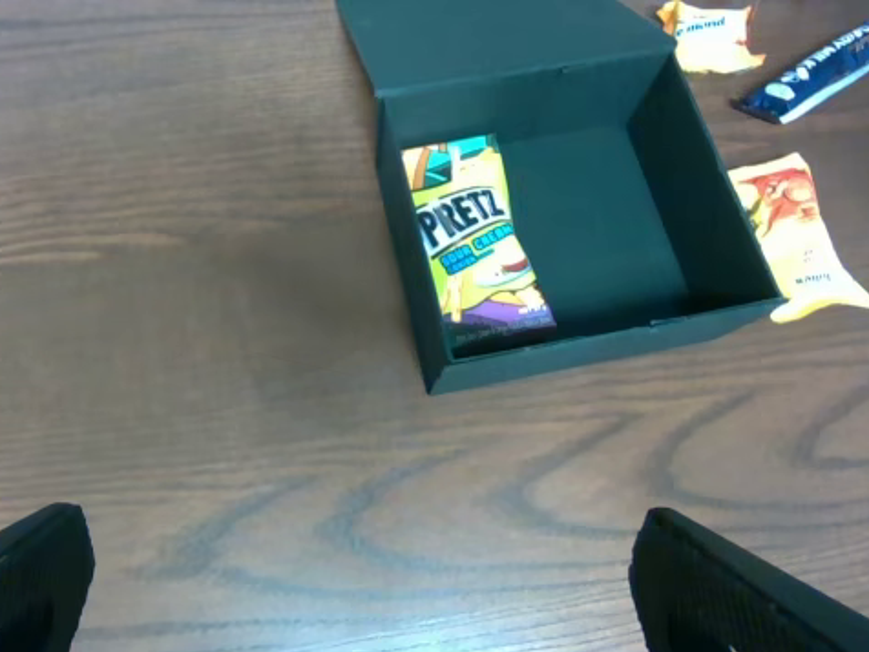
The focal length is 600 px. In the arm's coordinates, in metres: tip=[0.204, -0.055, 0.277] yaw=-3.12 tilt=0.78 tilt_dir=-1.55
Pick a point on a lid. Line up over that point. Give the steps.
Lid: at (431, 42)
Going straight down, the gripper lands at: (356, 532)
Gap right in the picture: about 0.050 m
Gap up in the picture: about 0.322 m
Picture right, in the arm's axes = (cos(yaw), sin(yaw)) = (cos(-3.12), sin(-3.12)) = (-1.000, -0.022)
Picture up, in the arm's axes = (-sin(yaw), cos(yaw)) = (0.022, -1.000)
Move = gap right * picture right + gap up * picture up = 0.050 * (-1.000, -0.022) + 0.322 * (0.022, -1.000) = (-0.043, -0.323) m
Target = tip + move = (0.204, -0.055) + (-0.043, -0.323) = (0.161, -0.378) m
Length of the move = sqrt((-0.043)^2 + (-0.323)^2) = 0.326 m
Lined up to begin with (within 0.02 m)? 0.326 >= 0.02, so no
